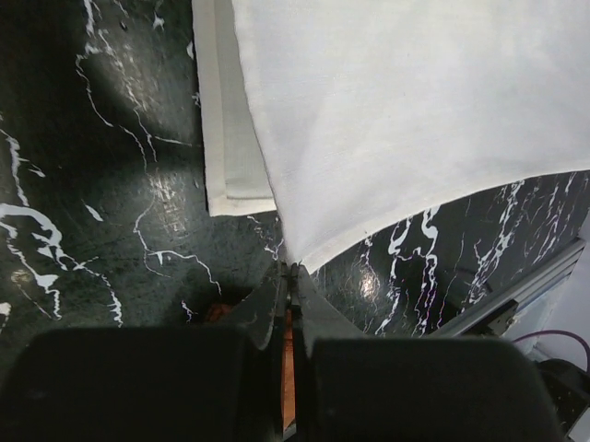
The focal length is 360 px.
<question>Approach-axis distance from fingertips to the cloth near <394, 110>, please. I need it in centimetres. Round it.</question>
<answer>It's 12 cm.</answer>
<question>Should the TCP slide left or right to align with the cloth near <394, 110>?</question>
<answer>Easy: right.</answer>
